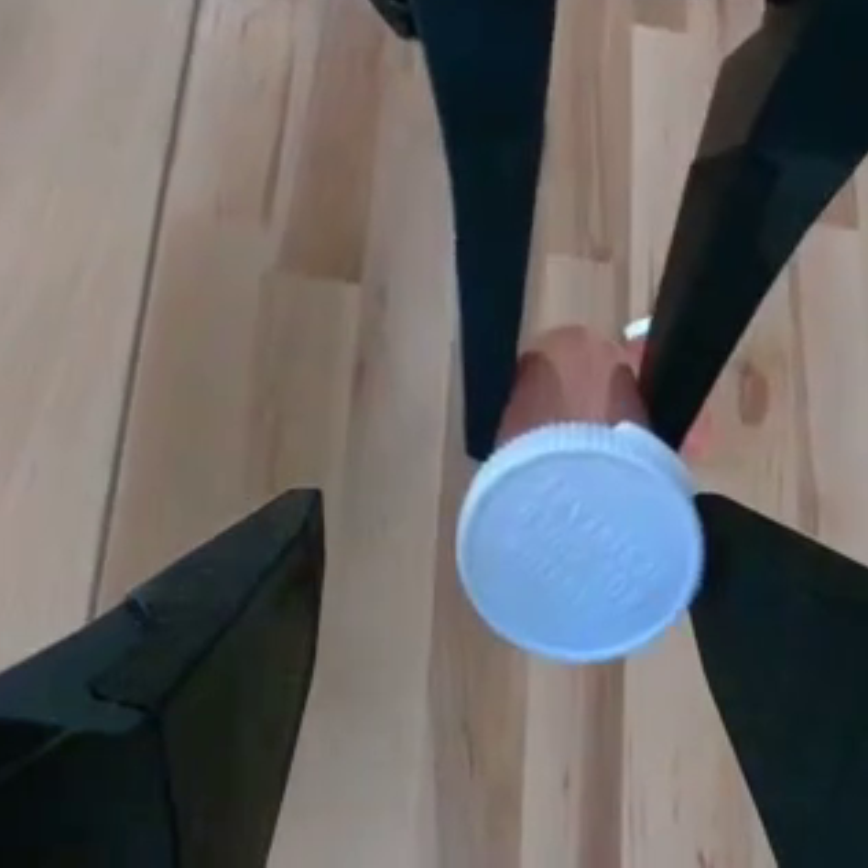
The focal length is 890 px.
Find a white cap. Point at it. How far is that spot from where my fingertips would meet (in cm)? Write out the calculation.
Where the fingertips would meet: at (522, 537), depth ~ 11.0 cm
White cap: at (578, 520), depth ~ 9.5 cm
Ahead = object depth - fingertip depth = 9.5 - 11.0 = -1.5 cm
Right of the fingertips ~ 0.5 cm
Down from the fingertips ~ -0.4 cm
Straight-line distance = sqrt(ahead**2 + right**2 + down**2) = sqrt((-1.5)**2 + 0.5**2 + (-0.4)**2) = 1.6 cm
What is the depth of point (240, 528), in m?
0.091
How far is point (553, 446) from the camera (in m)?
0.095
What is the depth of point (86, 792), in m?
0.045
